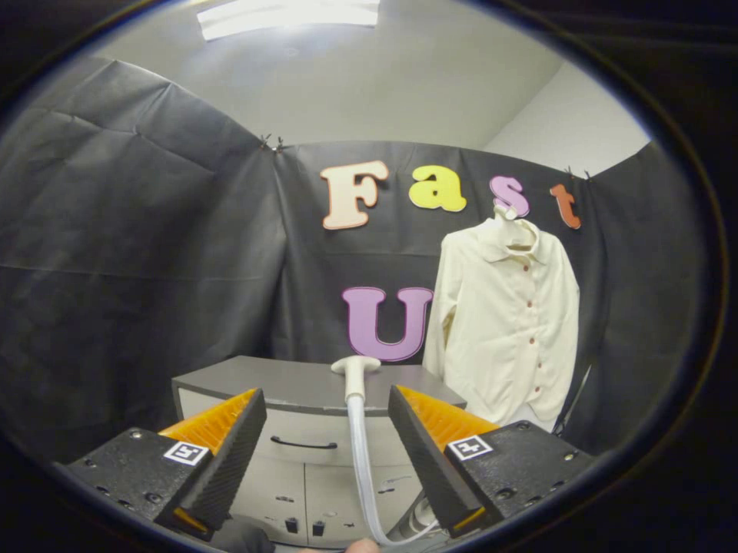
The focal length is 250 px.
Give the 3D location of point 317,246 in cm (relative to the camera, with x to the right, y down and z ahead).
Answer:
(-18.5, -12.4, 88.8)

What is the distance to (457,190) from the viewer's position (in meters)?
0.94

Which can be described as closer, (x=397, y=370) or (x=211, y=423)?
(x=211, y=423)

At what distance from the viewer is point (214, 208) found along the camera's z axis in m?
0.61

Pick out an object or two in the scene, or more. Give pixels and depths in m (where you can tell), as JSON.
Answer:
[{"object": "single pale hose", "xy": [364, 477]}, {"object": "hanger", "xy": [505, 215]}, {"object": "desk", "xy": [296, 383], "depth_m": 0.453}, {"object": "dark handle", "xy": [304, 445], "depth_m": 0.321}]

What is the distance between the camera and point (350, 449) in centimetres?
33.3

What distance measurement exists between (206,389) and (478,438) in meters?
0.44

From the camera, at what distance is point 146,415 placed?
0.34m

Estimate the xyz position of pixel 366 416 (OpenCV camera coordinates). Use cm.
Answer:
(0.4, 25.7, 34.7)

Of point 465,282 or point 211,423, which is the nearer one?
point 211,423

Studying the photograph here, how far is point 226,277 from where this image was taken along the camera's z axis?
24.67 inches

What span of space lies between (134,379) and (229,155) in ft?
2.70

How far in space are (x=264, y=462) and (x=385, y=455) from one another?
0.754 feet

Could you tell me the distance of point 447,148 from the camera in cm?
101.6

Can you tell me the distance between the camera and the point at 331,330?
33.57 inches

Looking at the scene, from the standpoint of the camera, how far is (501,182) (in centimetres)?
97.5

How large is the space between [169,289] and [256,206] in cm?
45.5

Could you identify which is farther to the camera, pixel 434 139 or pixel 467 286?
pixel 434 139
